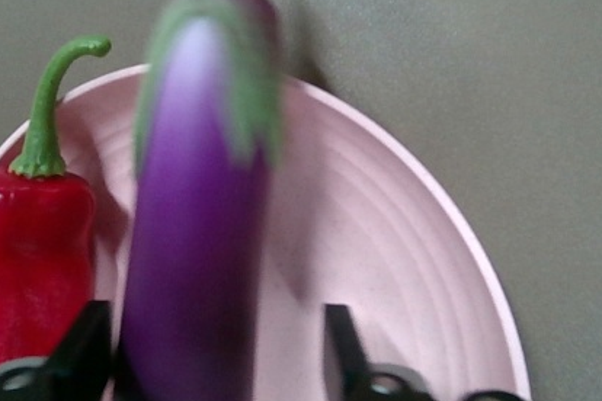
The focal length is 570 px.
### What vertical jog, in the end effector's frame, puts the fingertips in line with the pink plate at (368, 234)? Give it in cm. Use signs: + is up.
3

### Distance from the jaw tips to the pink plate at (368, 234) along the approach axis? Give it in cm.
1

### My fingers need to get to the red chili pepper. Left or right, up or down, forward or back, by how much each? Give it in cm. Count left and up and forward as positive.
(6, 4, 2)

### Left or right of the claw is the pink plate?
right

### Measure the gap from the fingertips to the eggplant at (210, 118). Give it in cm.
7

